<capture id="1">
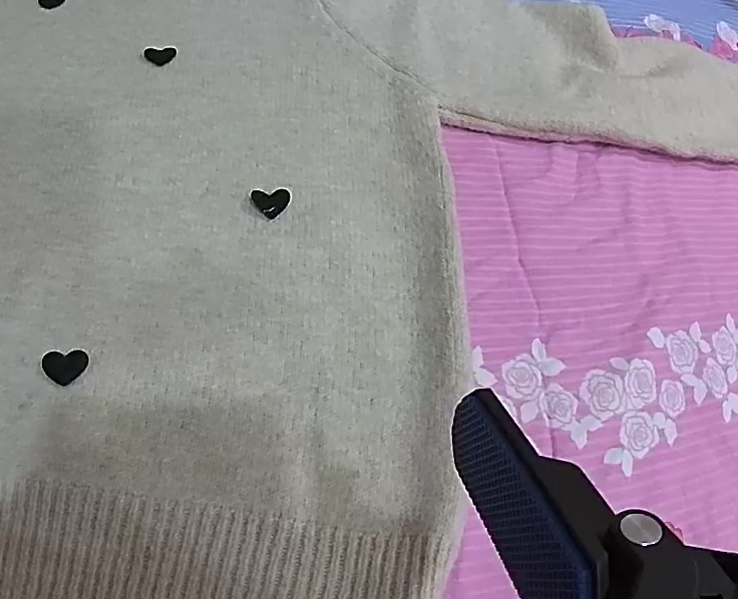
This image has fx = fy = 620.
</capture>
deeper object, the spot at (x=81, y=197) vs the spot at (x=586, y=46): the spot at (x=586, y=46)
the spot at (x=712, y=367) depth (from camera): 351 mm
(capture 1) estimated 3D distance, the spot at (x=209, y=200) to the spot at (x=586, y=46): 364 mm
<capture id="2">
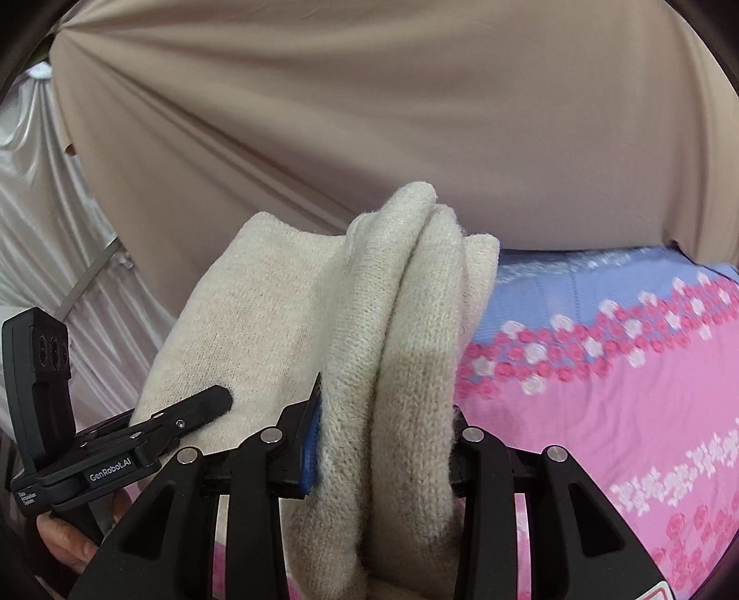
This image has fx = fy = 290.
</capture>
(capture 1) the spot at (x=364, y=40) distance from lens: 437 mm
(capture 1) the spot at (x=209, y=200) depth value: 335 mm
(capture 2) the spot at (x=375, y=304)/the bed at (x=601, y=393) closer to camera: the spot at (x=375, y=304)
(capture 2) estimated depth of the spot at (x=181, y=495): 48 mm
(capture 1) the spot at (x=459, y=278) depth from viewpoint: 335 mm
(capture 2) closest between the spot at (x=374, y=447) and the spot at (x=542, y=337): the spot at (x=374, y=447)
